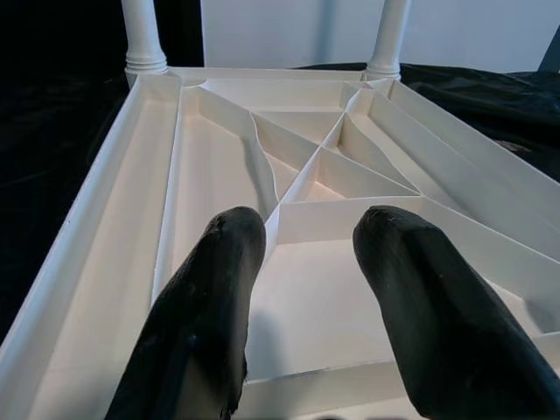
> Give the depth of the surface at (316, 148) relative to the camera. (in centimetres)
30.2
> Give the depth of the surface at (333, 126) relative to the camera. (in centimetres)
35.8
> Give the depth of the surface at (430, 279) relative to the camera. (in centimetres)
6.6
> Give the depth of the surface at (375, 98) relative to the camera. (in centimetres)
44.6
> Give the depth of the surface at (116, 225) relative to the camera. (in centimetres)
23.3
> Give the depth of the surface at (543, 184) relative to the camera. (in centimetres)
27.6
